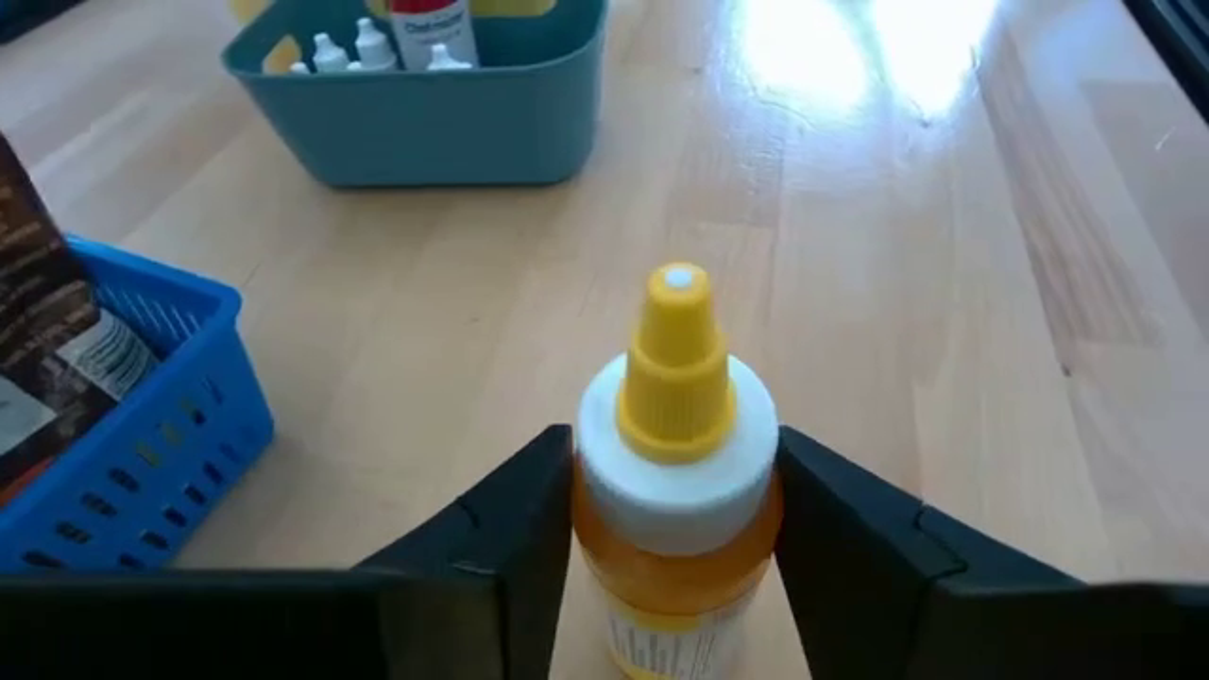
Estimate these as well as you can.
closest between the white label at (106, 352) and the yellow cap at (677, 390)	yellow cap
